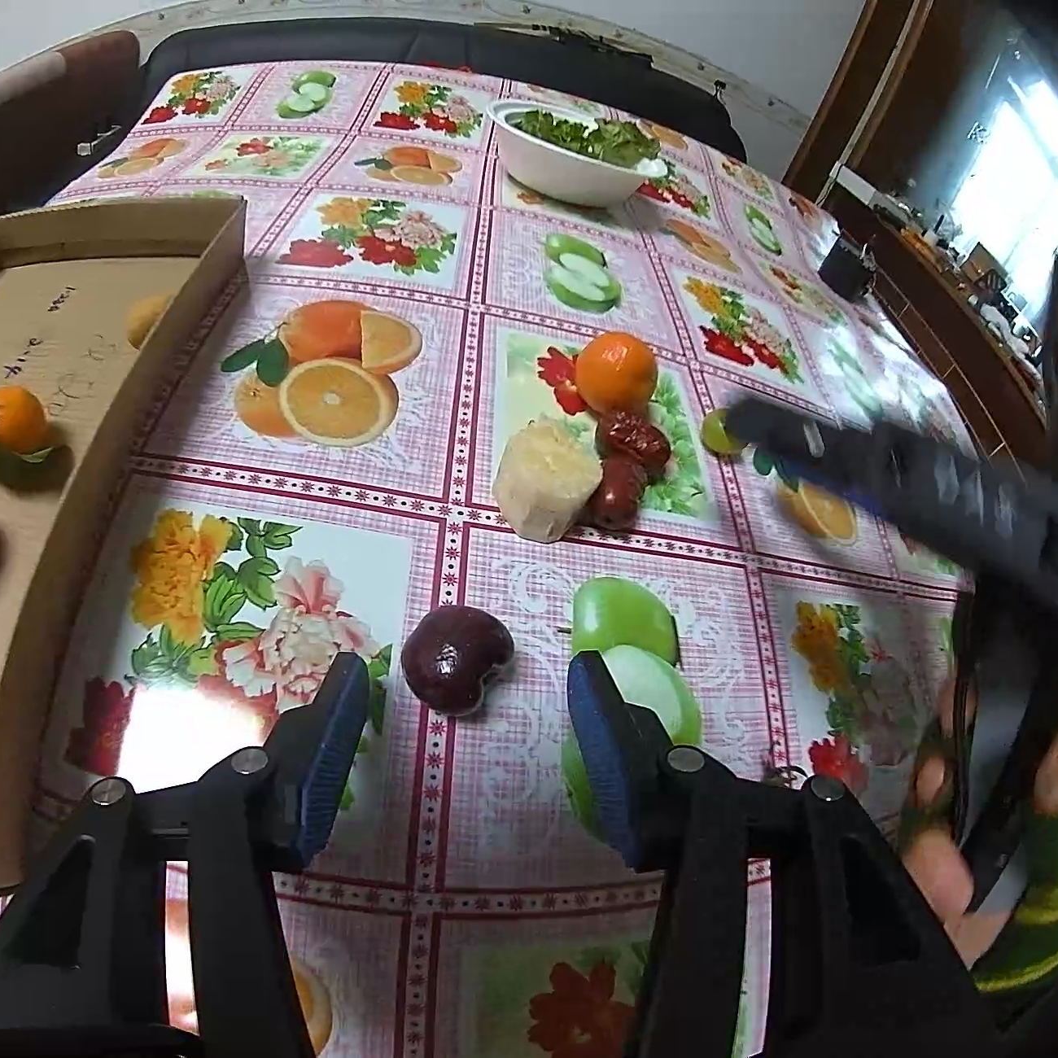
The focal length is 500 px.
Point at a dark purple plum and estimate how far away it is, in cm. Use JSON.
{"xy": [456, 660], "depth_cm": 12.3}
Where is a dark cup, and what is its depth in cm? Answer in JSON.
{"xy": [845, 265], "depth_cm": 37.5}
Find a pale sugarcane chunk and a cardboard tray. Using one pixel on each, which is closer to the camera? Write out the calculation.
Pale sugarcane chunk: at (546, 481), depth ≈ 15.3 cm
Cardboard tray: at (110, 455), depth ≈ 13.0 cm
Depths: 13.0 < 15.3
Closer: cardboard tray
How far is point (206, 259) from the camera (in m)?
0.17
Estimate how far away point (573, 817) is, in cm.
12.5
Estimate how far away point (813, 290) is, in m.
0.38
